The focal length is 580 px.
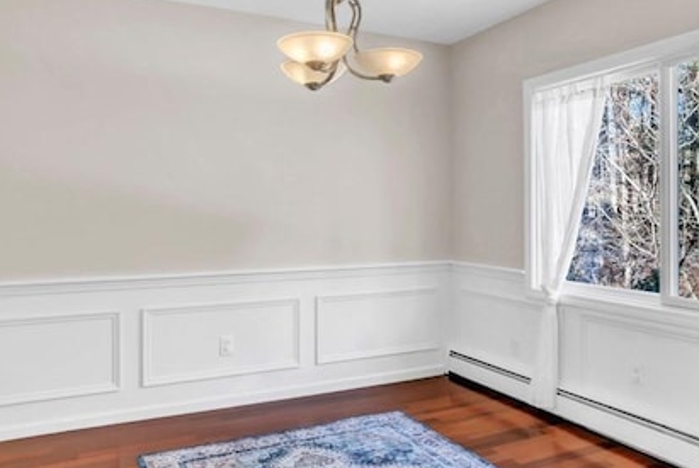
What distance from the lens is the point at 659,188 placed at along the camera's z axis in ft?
10.3

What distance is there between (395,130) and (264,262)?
1454 mm

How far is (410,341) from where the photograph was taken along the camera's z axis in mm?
4564

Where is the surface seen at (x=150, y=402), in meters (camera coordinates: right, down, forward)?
(-1.27, 1.07, 3.70)

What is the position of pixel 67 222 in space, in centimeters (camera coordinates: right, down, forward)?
(-169, -7, 346)

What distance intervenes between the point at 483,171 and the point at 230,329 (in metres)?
2.18

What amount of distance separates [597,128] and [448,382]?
220 cm

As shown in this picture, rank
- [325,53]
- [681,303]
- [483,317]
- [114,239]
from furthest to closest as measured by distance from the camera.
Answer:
[483,317] > [114,239] > [681,303] > [325,53]

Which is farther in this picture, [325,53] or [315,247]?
[315,247]

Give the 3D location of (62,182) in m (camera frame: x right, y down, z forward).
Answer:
(-1.71, -0.31, 3.44)

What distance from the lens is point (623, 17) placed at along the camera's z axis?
3.21m

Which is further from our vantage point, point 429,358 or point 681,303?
point 429,358

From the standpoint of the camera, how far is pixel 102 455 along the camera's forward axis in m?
3.14

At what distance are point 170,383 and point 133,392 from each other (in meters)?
0.23

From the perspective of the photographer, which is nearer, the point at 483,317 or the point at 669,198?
the point at 669,198

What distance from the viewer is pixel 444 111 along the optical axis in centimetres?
468

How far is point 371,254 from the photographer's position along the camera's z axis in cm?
440

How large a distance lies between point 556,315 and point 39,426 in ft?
10.5

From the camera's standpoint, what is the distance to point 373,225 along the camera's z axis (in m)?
4.41

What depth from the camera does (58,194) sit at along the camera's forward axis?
3.43 metres

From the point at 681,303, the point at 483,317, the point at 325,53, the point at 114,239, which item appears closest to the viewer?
the point at 325,53

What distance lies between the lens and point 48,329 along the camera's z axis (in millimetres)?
3429

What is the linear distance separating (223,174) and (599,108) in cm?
240
